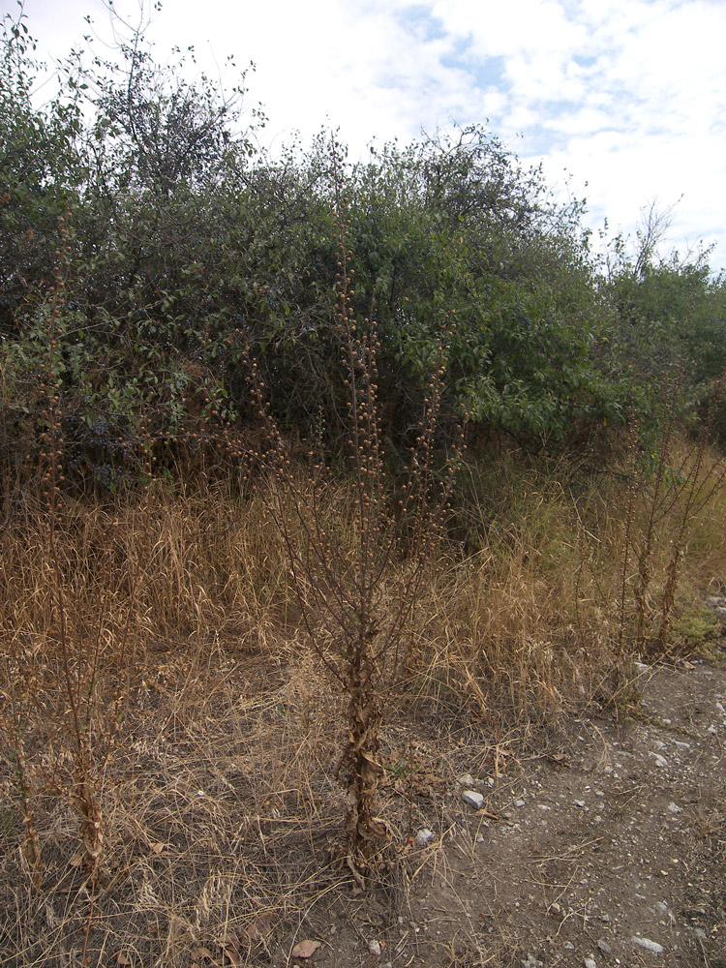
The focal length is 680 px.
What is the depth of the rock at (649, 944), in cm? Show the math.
Opposite edges: (632, 937), (664, 951)
Actual span ≈ 10.0 cm
Span in pixels = sqrt((664 - 632)^2 + (951 - 937)^2) = 35 px
Depth = focal length * actual span / span in pixels = 680 * 10.0 / 35 = 194.3 cm
